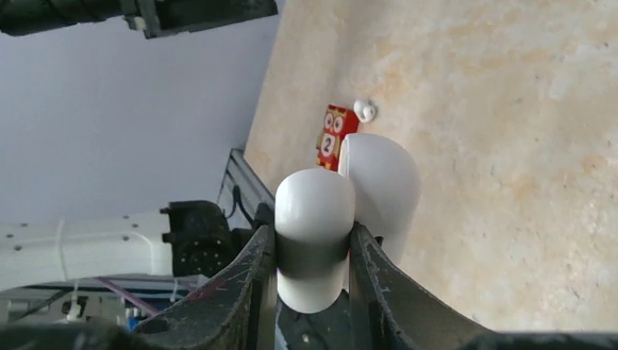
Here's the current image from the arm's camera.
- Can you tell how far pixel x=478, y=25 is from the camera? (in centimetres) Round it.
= 36
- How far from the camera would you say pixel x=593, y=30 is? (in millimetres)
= 273
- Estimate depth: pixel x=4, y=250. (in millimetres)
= 473
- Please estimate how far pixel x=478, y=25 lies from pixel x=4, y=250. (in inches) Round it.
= 20
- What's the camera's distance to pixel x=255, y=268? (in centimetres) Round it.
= 10
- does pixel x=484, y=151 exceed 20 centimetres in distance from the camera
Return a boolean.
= True
